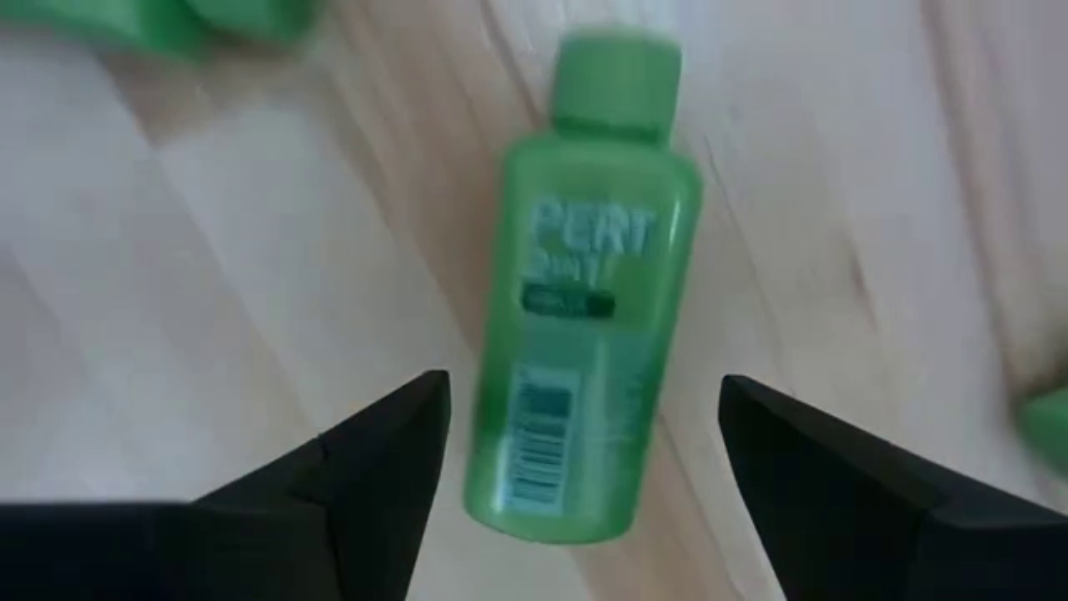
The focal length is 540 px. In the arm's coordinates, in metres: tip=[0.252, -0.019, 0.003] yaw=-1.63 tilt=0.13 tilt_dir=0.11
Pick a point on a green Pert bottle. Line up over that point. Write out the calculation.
Green Pert bottle: at (603, 192)
Going straight down, the gripper lands at: (587, 395)
Gap right in the image ≈ 0.002 m
Gap up in the image ≈ 0.040 m
Image right, in the arm's axes = (cos(yaw), sin(yaw)) = (cos(-1.63), sin(-1.63)) = (-0.059, -0.998)
Image up, in the arm's axes = (-sin(yaw), cos(yaw)) = (0.998, -0.059)
Move = gap right × image right + gap up × image up = 0.002 × (-0.059, -0.998) + 0.040 × (0.998, -0.059) = (0.040, -0.004) m
New position = tip + move = (0.252, -0.019) + (0.040, -0.004) = (0.292, -0.023) m
Distance to move = √(0.040² + (-0.004)²) = 0.040 m
Lined up to begin with (within 0.02 m)? 0.040 ≥ 0.02, so no
